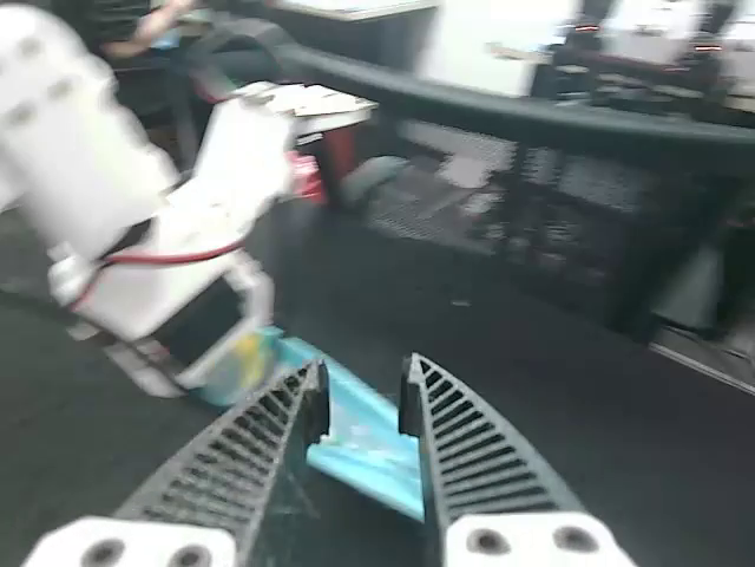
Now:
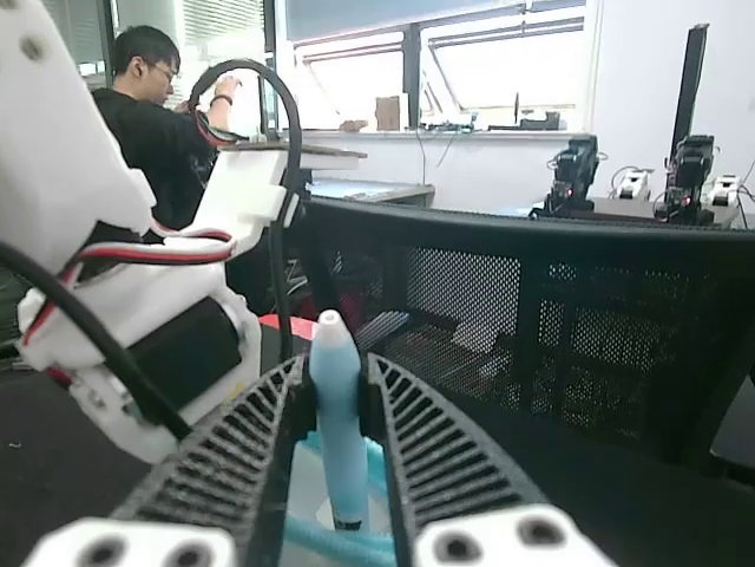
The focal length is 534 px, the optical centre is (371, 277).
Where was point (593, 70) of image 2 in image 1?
out of view
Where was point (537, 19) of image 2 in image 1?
out of view
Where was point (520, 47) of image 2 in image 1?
out of view
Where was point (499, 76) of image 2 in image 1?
out of view
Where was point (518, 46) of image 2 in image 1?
out of view
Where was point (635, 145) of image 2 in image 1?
out of view
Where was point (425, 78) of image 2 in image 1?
out of view
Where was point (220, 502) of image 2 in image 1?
on the gripper
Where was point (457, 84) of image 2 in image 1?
out of view
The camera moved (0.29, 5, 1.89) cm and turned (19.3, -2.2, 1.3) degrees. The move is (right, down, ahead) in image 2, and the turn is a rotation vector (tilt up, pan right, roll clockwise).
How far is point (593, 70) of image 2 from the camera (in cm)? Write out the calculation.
Match in image 1: out of view, so can't triangulate
Depth ≈ 237.8 cm
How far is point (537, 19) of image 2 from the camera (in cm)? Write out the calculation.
Match in image 1: out of view, so can't triangulate
Depth ≈ 253.1 cm
